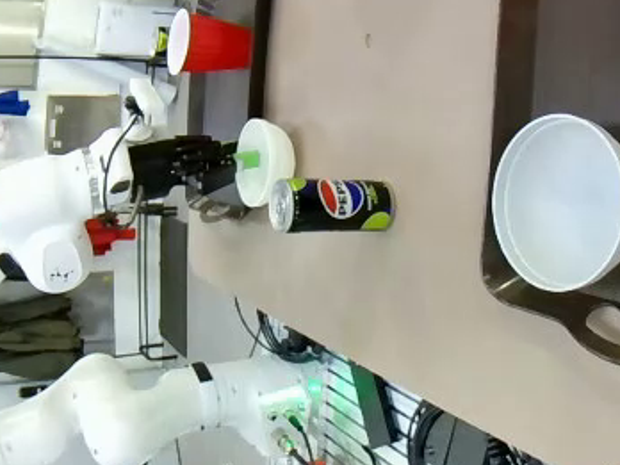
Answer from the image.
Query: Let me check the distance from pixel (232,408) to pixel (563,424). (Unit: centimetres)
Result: roughly 68.0 centimetres
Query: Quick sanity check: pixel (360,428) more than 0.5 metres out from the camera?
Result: yep
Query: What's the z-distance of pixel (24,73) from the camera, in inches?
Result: roughly 148.4 inches
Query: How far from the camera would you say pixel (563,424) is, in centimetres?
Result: roughly 44.8 centimetres
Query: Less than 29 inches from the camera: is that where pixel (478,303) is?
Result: yep
